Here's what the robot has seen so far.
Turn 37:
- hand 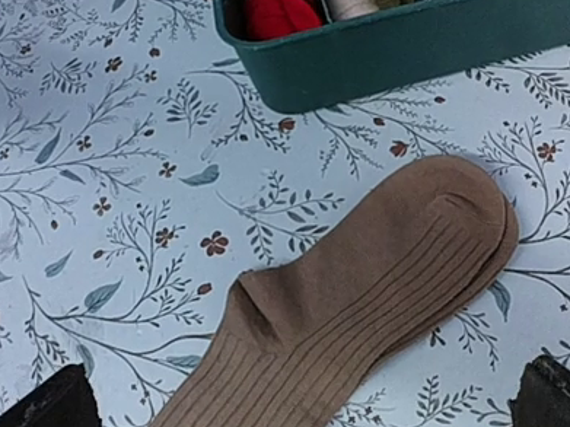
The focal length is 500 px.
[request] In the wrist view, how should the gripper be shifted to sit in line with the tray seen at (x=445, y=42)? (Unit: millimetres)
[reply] 89 mm to the right, then 16 mm up
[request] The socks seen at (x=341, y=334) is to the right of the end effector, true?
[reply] Yes
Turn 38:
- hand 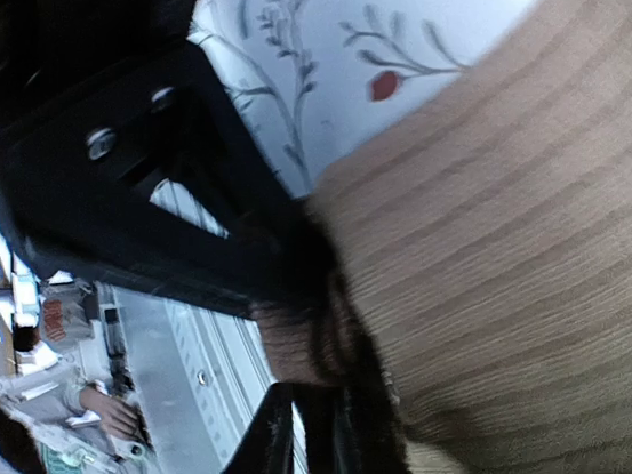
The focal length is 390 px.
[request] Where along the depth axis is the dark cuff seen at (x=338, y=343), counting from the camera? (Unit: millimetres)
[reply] Approx. 88 mm
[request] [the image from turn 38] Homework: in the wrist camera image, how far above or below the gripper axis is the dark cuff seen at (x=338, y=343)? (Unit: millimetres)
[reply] 18 mm up
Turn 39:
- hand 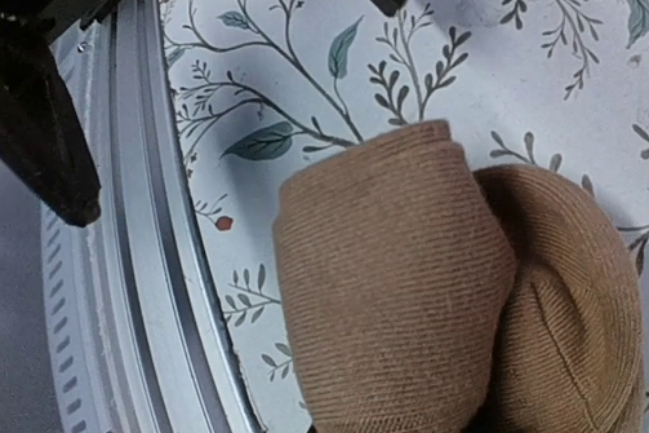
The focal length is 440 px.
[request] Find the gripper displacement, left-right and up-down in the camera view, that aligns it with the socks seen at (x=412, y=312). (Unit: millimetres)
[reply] 3 mm to the right, then 41 mm up
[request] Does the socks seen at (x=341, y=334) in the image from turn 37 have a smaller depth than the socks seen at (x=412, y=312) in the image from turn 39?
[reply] No
